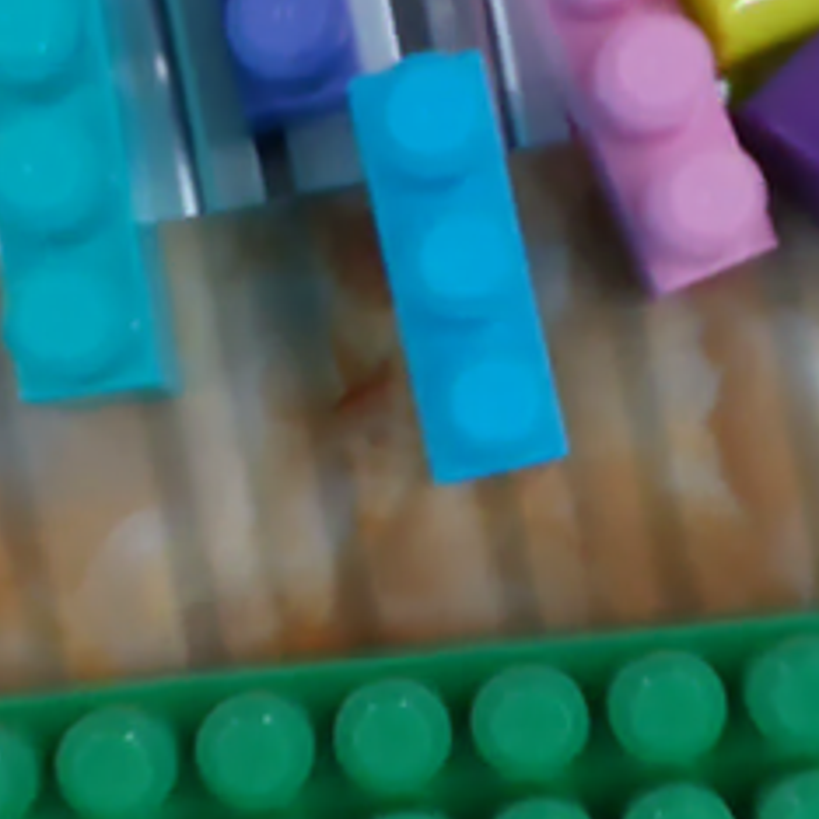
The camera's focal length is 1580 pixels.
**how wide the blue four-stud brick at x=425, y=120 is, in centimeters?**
About 3.0 cm across.

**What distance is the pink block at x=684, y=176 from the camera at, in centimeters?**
The camera is 36.0 cm from the pink block at x=684, y=176.

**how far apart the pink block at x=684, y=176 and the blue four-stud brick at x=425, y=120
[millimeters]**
About 62 mm apart.

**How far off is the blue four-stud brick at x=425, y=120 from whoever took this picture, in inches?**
Looks like 13.5 in.

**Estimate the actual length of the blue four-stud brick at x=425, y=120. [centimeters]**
9.2 cm or so.

